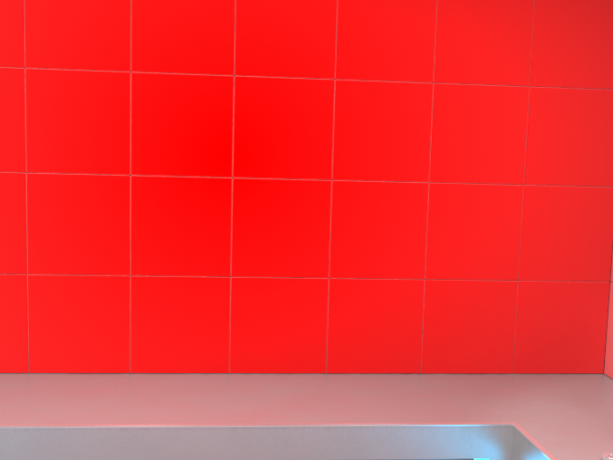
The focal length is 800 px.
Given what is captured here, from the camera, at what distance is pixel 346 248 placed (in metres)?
4.09

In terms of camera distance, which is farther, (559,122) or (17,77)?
(559,122)

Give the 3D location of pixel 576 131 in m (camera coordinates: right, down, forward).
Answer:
(1.39, -0.51, 4.15)

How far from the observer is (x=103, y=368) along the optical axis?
4029mm

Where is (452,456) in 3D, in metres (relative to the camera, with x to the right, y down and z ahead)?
(0.62, 0.97, 3.41)

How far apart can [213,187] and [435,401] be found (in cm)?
149

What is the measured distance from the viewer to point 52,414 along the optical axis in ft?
11.1

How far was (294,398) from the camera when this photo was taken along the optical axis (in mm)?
3697

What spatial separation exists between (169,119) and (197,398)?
1359mm

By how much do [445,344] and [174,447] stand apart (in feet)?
5.21

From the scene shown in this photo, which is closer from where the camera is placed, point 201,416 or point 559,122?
point 201,416

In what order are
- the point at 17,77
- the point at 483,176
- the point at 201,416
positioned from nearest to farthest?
the point at 201,416
the point at 17,77
the point at 483,176

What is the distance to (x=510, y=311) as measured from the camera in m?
4.21

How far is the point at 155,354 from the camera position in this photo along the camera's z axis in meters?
4.05

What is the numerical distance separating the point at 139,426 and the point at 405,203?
5.67 feet

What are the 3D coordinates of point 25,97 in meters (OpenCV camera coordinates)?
(-1.35, -0.64, 3.87)

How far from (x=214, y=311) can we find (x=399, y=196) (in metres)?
1.11

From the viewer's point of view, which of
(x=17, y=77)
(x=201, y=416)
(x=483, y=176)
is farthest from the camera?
(x=483, y=176)

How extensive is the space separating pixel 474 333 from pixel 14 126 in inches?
99.8

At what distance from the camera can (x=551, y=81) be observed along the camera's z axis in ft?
13.5

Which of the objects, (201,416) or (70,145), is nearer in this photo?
(201,416)

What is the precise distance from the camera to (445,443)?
3.40 meters

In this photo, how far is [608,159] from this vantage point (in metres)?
4.18
